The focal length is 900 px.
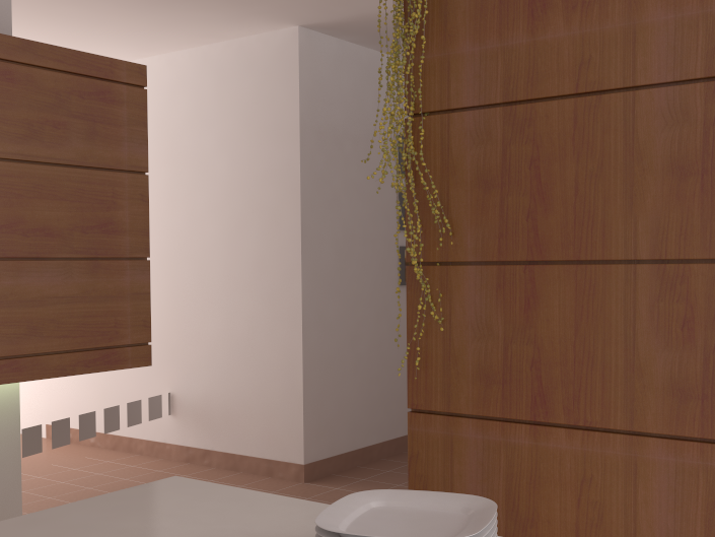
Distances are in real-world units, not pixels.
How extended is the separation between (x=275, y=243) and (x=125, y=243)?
1.57m

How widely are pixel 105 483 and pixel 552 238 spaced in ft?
11.8

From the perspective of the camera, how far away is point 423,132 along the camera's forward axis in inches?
92.8

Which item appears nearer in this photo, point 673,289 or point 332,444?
point 673,289

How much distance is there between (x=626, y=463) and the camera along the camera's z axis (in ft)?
6.82

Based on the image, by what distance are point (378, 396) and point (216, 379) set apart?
986 mm

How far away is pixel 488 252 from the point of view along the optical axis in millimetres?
2295

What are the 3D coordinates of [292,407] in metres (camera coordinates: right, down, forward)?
(-0.36, 0.77, 4.99)

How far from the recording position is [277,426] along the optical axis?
16.6ft

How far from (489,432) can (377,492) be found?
1046 mm

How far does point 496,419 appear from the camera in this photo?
2309mm

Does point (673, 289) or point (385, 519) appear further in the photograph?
point (673, 289)

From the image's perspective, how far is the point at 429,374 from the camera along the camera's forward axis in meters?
2.41

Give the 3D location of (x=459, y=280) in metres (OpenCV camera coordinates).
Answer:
(0.27, 0.03, 2.35)

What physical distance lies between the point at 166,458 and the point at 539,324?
12.8 feet

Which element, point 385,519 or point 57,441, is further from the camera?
point 57,441

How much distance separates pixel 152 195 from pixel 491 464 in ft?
12.7

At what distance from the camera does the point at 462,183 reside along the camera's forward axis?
7.67ft

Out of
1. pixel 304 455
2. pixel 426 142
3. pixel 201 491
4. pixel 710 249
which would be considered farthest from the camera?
pixel 304 455

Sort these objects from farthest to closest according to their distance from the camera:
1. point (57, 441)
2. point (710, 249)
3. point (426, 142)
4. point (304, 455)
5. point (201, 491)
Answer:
1. point (304, 455)
2. point (57, 441)
3. point (426, 142)
4. point (710, 249)
5. point (201, 491)

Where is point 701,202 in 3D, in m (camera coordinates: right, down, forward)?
(0.76, -0.15, 1.97)

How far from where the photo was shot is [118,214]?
3.52 m

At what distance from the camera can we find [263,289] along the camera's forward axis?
5.12 metres
